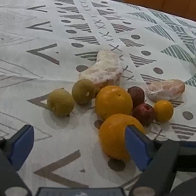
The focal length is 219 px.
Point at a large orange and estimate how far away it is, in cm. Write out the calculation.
Pixel: (116, 135)
Edge pixels: (107, 156), (131, 115)
Size in pixels = √((131 − 107)² + (156 − 115)²) = 48 px
Physical size ≈ 4.1 cm
Distance from the camera = focal length × physical size ÷ size in pixels = 219 × 4.1 ÷ 48 = 18.7 cm
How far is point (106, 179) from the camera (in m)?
0.17
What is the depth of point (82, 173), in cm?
16.9
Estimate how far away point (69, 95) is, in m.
0.21
